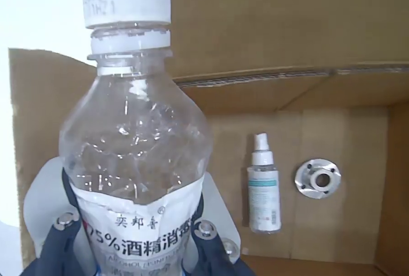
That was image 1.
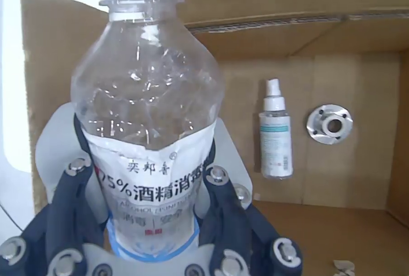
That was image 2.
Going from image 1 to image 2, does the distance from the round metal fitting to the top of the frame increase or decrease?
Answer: Decrease.
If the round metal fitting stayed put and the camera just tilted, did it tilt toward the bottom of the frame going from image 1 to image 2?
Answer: Yes.
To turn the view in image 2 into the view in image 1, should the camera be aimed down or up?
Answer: Up.
